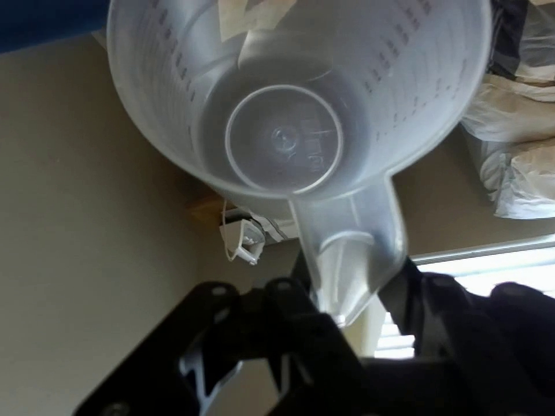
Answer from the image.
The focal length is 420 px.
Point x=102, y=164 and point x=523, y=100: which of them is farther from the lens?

Between point x=523, y=100 and point x=102, y=164, the one that lies farther from the camera is point x=102, y=164.

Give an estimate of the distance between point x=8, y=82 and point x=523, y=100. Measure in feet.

distance from point x=8, y=82 to point x=523, y=100 is roughly 4.1 feet

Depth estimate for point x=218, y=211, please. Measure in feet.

The distance from the camera to point x=218, y=211 comes out to 4.8 feet.

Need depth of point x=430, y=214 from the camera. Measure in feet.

Point x=430, y=214 lies at roughly 6.1 feet from the camera.

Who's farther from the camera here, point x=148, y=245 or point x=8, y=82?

Comparing point x=148, y=245 with point x=8, y=82, the object at greater depth is point x=148, y=245.

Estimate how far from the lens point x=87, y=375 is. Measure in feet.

The camera is separated from point x=87, y=375 by 3.7 feet.

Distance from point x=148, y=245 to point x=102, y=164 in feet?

Straight-line distance, point x=102, y=164 to point x=148, y=245: 1.1 feet.

